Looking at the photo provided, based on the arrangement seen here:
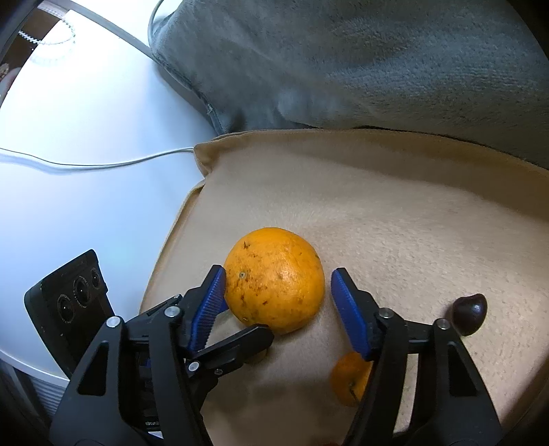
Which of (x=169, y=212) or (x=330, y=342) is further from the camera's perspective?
(x=169, y=212)

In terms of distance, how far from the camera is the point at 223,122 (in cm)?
25.2

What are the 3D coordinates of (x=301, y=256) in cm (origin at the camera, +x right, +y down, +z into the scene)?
(1.5, 2.3, 12.1)

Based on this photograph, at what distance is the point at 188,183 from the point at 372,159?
25.4cm

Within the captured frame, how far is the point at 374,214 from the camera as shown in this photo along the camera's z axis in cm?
13.4

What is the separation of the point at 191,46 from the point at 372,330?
26.1 cm

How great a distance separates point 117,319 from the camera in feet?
0.197

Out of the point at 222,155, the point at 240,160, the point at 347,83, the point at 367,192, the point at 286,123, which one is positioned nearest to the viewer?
the point at 347,83

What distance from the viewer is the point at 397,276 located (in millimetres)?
111

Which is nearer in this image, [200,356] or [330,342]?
[200,356]

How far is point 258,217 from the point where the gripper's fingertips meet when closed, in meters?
0.084

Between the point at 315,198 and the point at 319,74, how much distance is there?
9.7 cm

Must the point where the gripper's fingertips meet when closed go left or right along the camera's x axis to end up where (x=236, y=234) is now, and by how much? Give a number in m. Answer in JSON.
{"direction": "left", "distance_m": 0.041}

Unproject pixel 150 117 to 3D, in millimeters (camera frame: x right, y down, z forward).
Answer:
(-170, -134, 225)

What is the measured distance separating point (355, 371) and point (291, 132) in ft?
0.657

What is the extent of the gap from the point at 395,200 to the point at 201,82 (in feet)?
0.800

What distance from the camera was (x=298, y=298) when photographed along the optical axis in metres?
0.109

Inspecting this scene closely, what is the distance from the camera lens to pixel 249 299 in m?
0.114

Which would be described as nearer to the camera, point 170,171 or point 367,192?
point 367,192

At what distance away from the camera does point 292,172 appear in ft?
0.642

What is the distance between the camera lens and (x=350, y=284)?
0.317ft

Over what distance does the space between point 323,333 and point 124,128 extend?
1.024ft

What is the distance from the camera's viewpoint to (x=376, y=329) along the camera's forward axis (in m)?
0.066

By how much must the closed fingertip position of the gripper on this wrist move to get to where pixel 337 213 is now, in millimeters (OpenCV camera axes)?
(44, -39, 24)

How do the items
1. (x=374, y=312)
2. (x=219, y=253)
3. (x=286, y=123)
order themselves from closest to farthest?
(x=374, y=312) → (x=286, y=123) → (x=219, y=253)

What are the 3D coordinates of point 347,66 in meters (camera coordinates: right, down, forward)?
(0.040, -0.084, 0.092)

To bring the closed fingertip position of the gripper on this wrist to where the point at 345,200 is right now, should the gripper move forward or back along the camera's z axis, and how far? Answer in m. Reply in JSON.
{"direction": "forward", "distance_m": 0.023}
